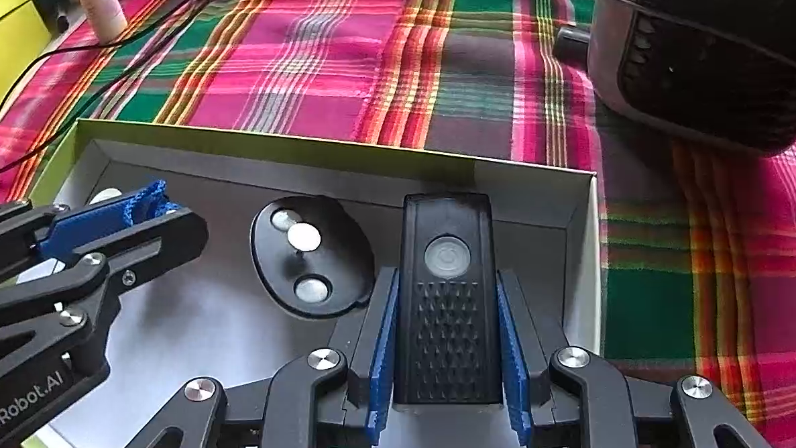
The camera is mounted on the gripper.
To set a sponge in the opposite half of the image from the part of the plaid cloth at x=778, y=278, should the robot put it in the left or right half? Left.
Is the part of the plaid cloth at x=778, y=278 lost if only the left half of the frame is kept? Yes.
